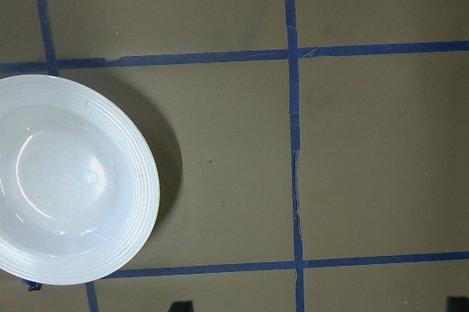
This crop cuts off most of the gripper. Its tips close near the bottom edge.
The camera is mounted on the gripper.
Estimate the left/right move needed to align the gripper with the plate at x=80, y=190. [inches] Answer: left 9.2 in
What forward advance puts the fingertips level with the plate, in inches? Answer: 11.2 in
